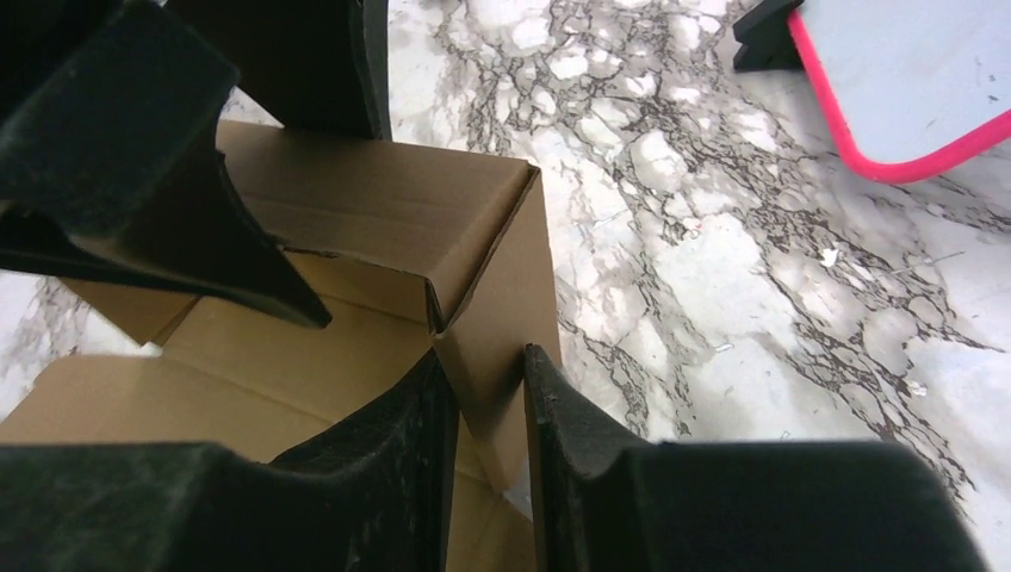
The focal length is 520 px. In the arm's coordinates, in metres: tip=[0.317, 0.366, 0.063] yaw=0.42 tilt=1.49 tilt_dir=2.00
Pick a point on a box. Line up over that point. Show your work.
Box: pixel (409, 227)
Where the gripper would land: (490, 354)
Gap right in the picture ≈ -0.007 m
Gap up in the picture ≈ 0.003 m
Picture right, in the arm's axes = (cos(yaw), sin(yaw)) = (cos(0.42), sin(0.42)) = (0.913, 0.408)
Picture up, in the arm's axes = (-sin(yaw), cos(yaw)) = (-0.408, 0.913)
Move = gap right · picture right + gap up · picture up = -0.007 · (0.913, 0.408) + 0.003 · (-0.408, 0.913) = (-0.008, 0.000) m
Target = tip + move = (0.317, 0.366) + (-0.008, 0.000) = (0.309, 0.366) m
Length of the move = √((-0.008)² + 0.000²) = 0.008 m
Lined up before moving (within 0.02 m)? 0.008 < 0.02, so yes
